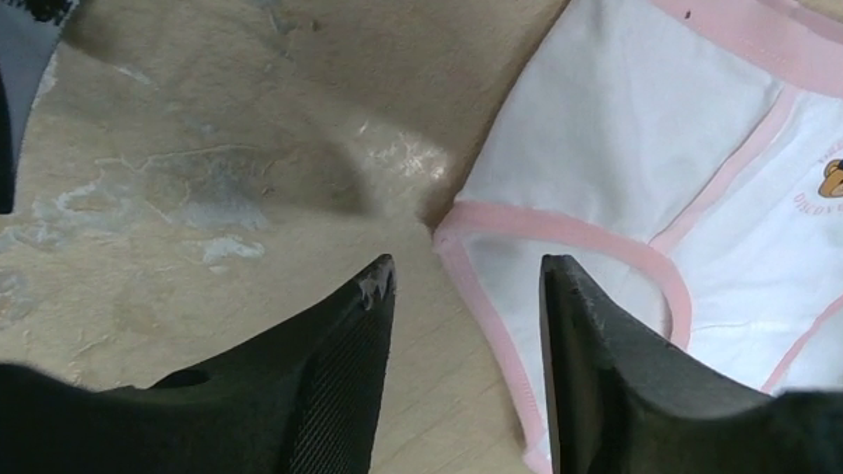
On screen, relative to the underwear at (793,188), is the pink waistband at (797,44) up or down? up
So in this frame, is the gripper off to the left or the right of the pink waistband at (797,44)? left
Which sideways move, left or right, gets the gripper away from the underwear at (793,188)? left
